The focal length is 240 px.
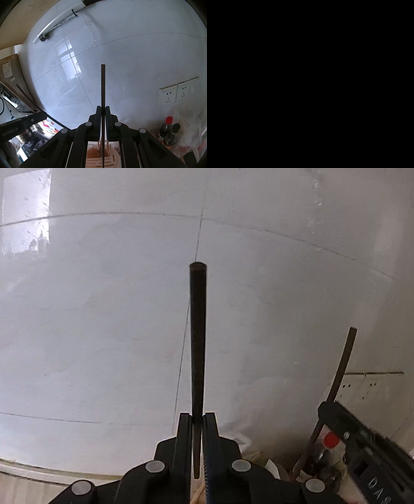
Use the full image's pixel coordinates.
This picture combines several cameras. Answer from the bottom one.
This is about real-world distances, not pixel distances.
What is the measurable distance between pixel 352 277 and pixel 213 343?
20.0cm

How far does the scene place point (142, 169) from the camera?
0.171 metres

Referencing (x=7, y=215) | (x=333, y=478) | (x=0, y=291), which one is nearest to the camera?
(x=7, y=215)

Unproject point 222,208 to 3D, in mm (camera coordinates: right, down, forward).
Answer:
(16, -121, 205)

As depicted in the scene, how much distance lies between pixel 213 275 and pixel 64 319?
0.554 feet

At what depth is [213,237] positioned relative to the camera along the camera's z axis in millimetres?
219

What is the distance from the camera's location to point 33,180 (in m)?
0.146

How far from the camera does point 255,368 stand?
30.8cm

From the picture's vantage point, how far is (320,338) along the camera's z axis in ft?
0.991

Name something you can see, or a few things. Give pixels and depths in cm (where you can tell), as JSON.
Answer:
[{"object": "dark chopstick", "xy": [197, 342]}, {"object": "tabletop", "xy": [38, 497], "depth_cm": 33.1}, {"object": "white tiled wall", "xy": [100, 311], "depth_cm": 23.7}]

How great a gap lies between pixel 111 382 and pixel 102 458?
19.9cm

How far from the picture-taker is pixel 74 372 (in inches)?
10.55

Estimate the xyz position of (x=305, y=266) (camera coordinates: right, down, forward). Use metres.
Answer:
(0.111, -0.079, 0.248)

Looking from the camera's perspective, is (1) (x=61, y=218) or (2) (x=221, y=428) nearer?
(1) (x=61, y=218)

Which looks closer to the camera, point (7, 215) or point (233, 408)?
point (7, 215)

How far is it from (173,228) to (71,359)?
0.192 meters

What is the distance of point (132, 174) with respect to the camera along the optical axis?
171mm

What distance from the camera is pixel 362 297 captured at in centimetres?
28.0
